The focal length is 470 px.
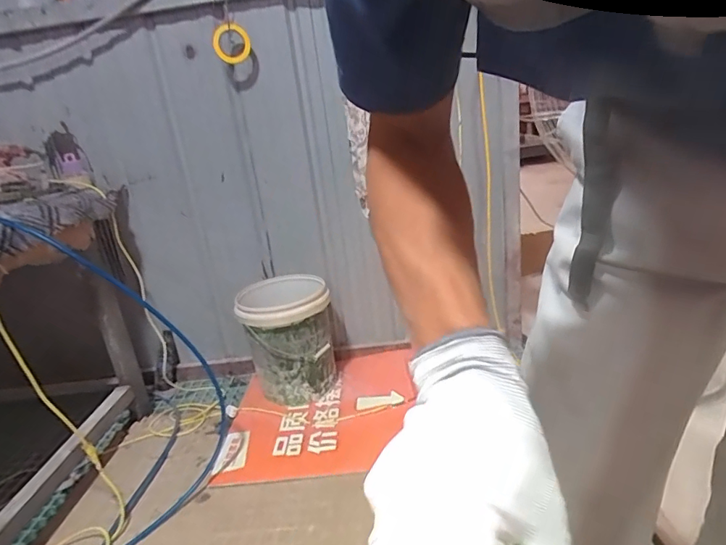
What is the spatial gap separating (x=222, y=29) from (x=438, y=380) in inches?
59.02

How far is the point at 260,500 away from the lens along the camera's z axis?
4.083 feet

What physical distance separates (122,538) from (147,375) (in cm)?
75.7

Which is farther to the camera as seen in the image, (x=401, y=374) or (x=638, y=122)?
(x=401, y=374)

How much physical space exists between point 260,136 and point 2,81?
80.0 cm

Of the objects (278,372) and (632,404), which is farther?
(278,372)

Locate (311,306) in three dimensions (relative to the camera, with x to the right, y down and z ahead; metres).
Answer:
(-0.168, 0.113, 1.536)

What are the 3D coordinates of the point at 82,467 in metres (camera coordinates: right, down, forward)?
(-0.871, 0.607, 1.453)

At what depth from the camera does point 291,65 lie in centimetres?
151.8

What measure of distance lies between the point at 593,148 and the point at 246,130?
1366mm

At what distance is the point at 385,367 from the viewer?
1693 mm

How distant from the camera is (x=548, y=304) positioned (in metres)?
0.572

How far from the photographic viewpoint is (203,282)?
5.628ft

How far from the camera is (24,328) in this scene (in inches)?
60.39

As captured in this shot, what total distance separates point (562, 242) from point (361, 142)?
1010mm

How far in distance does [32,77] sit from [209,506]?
55.43 inches

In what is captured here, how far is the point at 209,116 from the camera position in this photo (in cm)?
162.4

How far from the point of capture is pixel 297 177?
1.655m

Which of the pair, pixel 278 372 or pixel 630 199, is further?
pixel 278 372

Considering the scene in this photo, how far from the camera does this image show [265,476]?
132.1 cm

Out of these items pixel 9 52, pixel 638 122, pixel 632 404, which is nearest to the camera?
pixel 638 122

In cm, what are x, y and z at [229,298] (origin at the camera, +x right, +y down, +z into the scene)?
(-52.8, 10.2, 184.6)

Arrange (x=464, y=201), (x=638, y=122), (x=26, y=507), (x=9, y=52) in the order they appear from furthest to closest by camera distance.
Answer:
(x=9, y=52) → (x=26, y=507) → (x=638, y=122) → (x=464, y=201)
